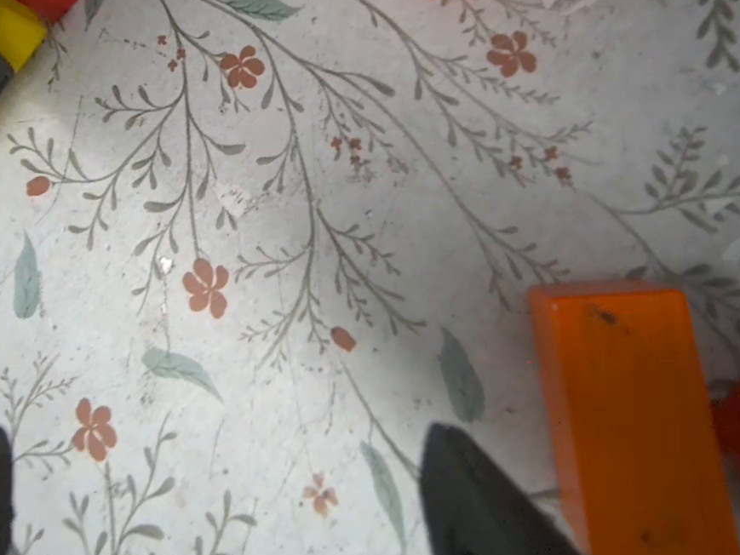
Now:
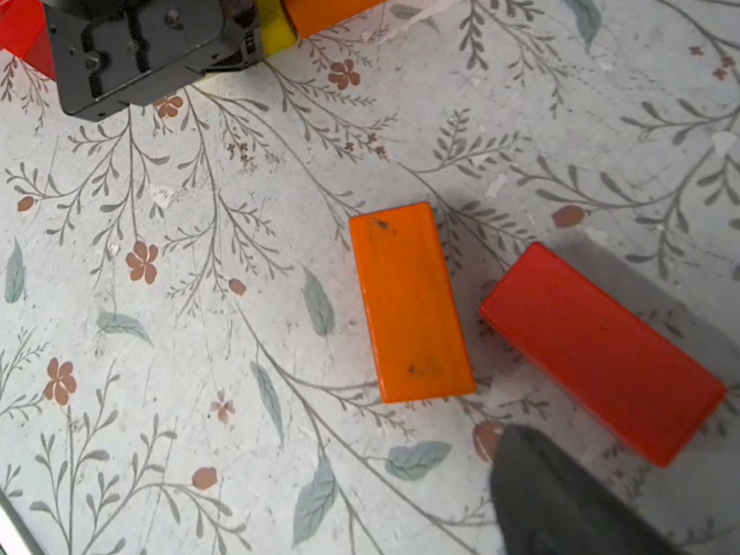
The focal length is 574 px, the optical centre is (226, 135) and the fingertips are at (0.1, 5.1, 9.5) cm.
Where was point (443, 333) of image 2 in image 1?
[701, 495]
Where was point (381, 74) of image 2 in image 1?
[570, 60]
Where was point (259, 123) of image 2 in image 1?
[379, 111]
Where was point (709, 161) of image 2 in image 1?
out of view
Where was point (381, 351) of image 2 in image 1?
[594, 502]
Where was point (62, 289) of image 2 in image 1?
[94, 310]
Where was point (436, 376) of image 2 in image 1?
[684, 553]
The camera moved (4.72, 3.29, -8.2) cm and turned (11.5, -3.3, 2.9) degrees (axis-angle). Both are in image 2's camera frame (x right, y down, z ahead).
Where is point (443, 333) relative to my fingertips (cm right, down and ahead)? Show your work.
In image 1: (701, 495)
Lens distortion: small
Corrected for the turn = (701, 495) rotated by (-11.5, 3.3, -2.9) degrees = (875, 678)
Parallax in x = 875 - 443 = 432 px
Pixels from centre = 875 - 226 = 649 px
Depth = (focal length · move right - pixels from centre · move ahead) / parallax = (574 · 4.72 - 649 · (-8.2)) / 432 = (2709.28 - (-5321.8)) / 432 = 8031.08 / 432 = 18.6 cm
Right of the camera ≈ 7.1 cm
Down from the camera ≈ 6.0 cm
From the fingertips = (right, down, depth) - fingertips = (7.1, 6.0, 18.6) - (0.1, 5.1, 9.5) = (7.0, 0.9, 9.1) cm
Would closing now pinch that exact spot? no
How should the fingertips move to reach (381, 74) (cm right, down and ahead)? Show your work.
In image 1: (570, 60)
Lens distortion: small
Corrected for the turn = (570, 60) rotated by (-11.5, 3.3, -2.9) degrees = (612, 156)
Parallax in x = 612 - 381 = 231 px
Pixels from centre = 612 - 226 = 386 px
Depth = (focal length · move right - pixels from centre · move ahead) / parallax = (574 · 4.72 - 386 · (-8.2)) / 231 = (2709.28 - (-3165.2)) / 231 = 5874.48 / 231 = 25.4 cm
Right of the camera ≈ 6.9 cm
Down from the camera ≈ -2.5 cm
From the fingertips = (right, down, depth) - fingertips = (6.9, -2.5, 25.4) - (0.1, 5.1, 9.5) = (6.8, -7.6, 15.9) cm
Would closing now pinch that exact spot? no
